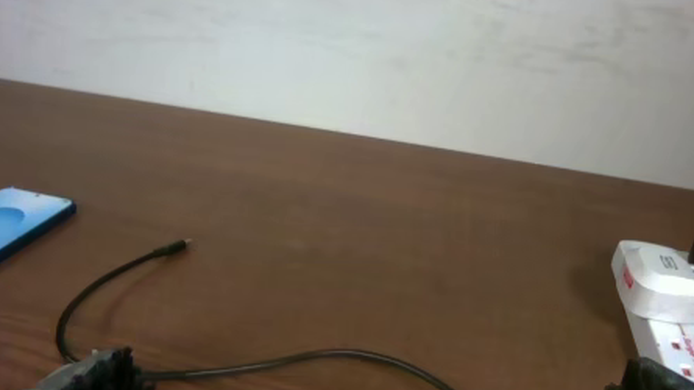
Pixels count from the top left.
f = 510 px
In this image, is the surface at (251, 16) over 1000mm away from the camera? No.
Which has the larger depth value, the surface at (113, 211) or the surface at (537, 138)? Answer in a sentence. The surface at (537, 138) is deeper.
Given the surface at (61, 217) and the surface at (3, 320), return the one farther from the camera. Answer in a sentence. The farther one is the surface at (61, 217).
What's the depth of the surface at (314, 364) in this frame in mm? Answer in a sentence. It's 317mm away.
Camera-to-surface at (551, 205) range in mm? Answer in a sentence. The surface at (551, 205) sits about 516mm away.
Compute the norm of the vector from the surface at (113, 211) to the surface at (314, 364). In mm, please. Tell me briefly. roughly 247mm
